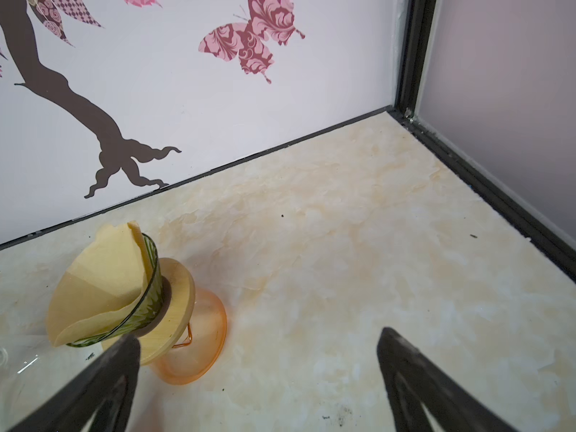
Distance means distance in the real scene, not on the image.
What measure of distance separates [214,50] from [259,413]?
0.500 m

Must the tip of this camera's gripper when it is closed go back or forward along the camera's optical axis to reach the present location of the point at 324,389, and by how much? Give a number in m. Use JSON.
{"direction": "forward", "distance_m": 0.163}

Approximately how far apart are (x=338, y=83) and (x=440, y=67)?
0.171m

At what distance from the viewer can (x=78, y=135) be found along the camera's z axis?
0.430 metres

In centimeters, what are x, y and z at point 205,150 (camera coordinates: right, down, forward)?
(-18.7, -13.9, 51.8)

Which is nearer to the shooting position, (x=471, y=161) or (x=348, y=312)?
(x=348, y=312)

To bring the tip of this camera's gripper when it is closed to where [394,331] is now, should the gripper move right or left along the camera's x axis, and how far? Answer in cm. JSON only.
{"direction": "right", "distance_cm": 5.1}

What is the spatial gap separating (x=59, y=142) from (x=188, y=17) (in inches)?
13.72

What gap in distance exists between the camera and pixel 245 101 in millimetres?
477

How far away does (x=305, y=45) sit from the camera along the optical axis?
1.456 ft

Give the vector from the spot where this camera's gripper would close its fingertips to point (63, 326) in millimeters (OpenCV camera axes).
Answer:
(-163, 35, 77)

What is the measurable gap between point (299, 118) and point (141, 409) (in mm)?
521

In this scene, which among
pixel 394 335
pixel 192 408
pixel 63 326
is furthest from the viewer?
pixel 192 408

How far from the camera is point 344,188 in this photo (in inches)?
16.17

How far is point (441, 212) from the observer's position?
35.3cm

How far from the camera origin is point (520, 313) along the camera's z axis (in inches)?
10.76

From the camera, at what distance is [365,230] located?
0.358 meters

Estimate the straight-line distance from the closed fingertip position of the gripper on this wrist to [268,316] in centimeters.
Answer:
22.5

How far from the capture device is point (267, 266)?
35.0 cm

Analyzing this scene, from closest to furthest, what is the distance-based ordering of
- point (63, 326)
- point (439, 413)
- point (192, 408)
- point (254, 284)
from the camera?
point (439, 413) → point (63, 326) → point (192, 408) → point (254, 284)

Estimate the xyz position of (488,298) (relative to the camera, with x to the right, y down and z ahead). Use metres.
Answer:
(0.204, 0.079, 0.284)

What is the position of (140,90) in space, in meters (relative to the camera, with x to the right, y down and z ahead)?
(-0.278, -0.221, 0.414)

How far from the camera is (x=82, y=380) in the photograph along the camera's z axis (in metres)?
0.065

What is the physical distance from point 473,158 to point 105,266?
0.553m

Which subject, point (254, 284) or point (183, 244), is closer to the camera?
point (254, 284)

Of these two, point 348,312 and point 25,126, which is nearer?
point 348,312

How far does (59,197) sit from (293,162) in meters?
0.544
